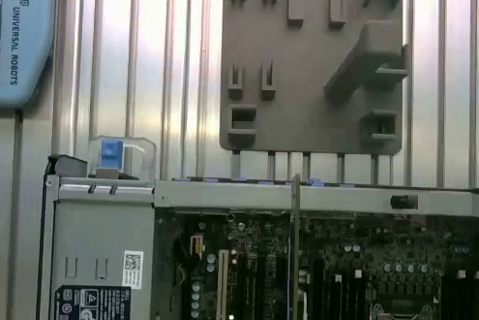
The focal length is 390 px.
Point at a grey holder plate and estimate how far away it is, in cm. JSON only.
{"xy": [314, 68], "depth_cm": 43.2}
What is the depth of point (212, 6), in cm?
43.4
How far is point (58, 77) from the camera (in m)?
0.419
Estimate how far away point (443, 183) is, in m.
0.446
